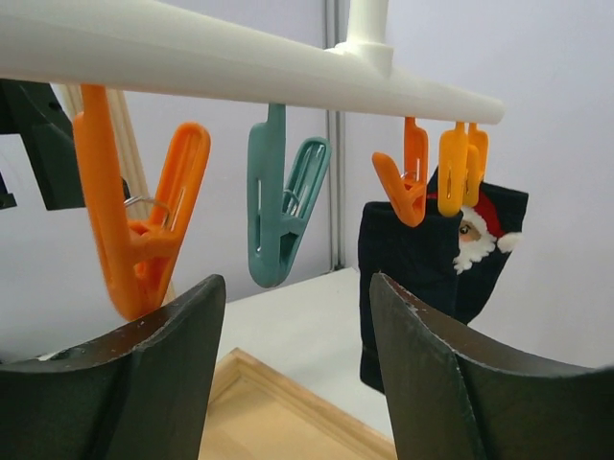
### Coming at the teal clip at pixel (278, 212) from the side opposite the orange clip at pixel (138, 241): is that the right or left in the camera image?
right

### If a printed copy of the photo were rotated by 180 degrees once, where would the orange clip at pixel (138, 241) be, right or left?
right

